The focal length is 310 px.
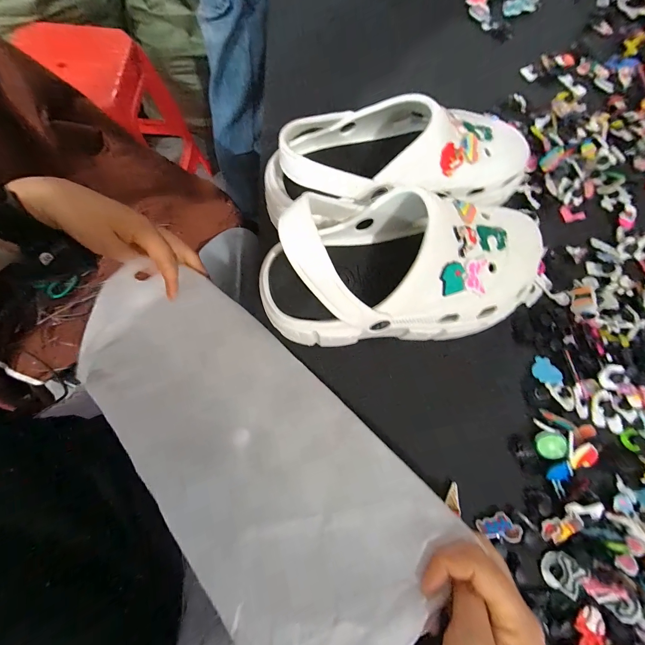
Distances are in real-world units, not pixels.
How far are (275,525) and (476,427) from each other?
19.9cm

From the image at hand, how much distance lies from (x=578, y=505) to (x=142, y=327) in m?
0.436

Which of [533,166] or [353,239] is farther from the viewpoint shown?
[533,166]

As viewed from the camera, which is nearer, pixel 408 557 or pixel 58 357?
pixel 408 557

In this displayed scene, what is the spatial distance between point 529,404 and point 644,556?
0.458ft

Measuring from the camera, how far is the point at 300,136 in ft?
0.930

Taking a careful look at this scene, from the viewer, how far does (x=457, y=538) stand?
8.32 inches

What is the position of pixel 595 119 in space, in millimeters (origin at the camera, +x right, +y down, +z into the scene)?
(343, -255, 385)

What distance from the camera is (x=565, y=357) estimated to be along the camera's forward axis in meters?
0.298

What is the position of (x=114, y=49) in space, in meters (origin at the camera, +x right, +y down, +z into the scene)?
(-0.530, -0.697, 0.779)

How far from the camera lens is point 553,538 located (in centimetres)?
25.6

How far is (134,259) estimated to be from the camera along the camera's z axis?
0.321 meters

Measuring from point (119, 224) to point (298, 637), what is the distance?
36.5cm

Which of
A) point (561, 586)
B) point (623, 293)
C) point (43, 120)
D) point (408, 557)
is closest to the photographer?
point (408, 557)

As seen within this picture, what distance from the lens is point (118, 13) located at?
0.967 metres

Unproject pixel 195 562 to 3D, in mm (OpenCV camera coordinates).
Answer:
(-88, 167, 212)

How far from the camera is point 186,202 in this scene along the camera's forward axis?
0.711 metres

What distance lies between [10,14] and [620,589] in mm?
1592

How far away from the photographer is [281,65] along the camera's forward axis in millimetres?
640

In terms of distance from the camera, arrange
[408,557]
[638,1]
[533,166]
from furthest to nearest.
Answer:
[638,1]
[533,166]
[408,557]

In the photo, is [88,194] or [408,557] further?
[88,194]

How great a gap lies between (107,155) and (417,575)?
0.846 meters

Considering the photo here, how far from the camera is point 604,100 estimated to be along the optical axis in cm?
40.9
